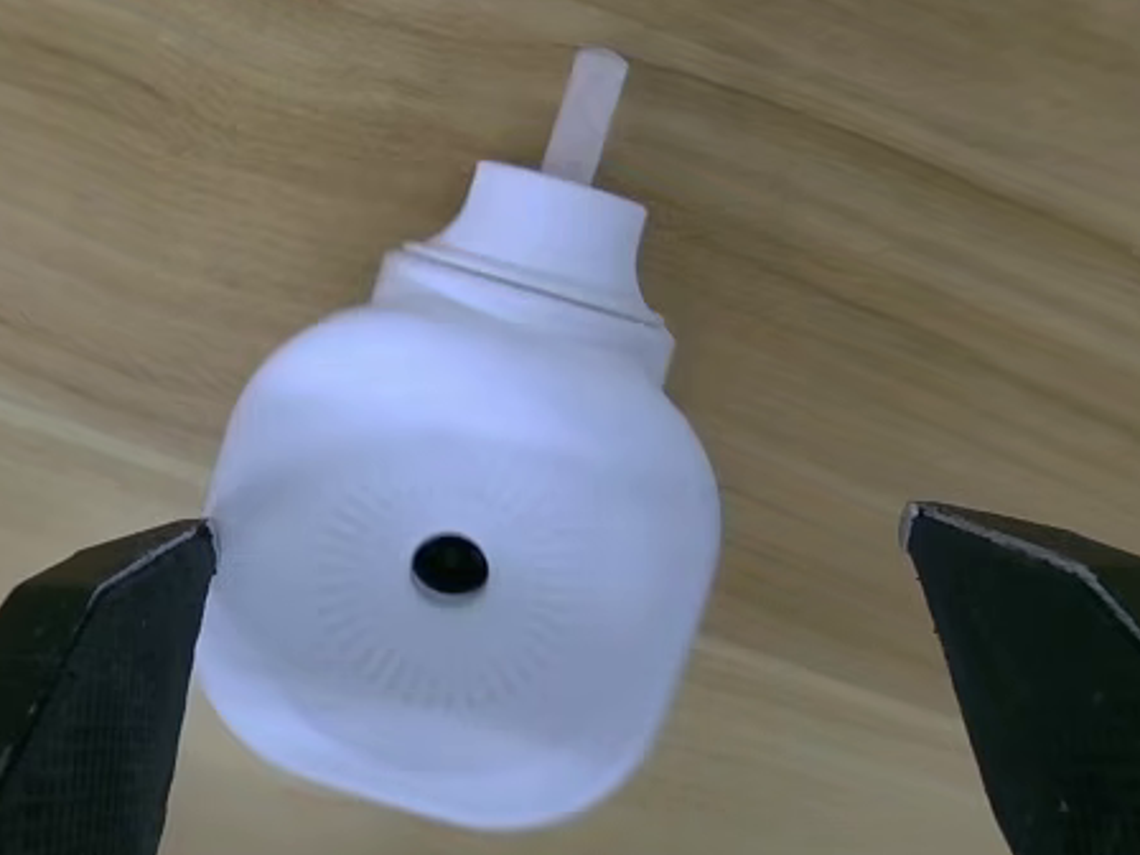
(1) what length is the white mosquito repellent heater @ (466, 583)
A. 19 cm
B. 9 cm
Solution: B.
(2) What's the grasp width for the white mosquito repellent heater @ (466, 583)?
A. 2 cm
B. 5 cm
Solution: B.
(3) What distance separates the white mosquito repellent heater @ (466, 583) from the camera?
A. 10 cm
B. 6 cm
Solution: A.
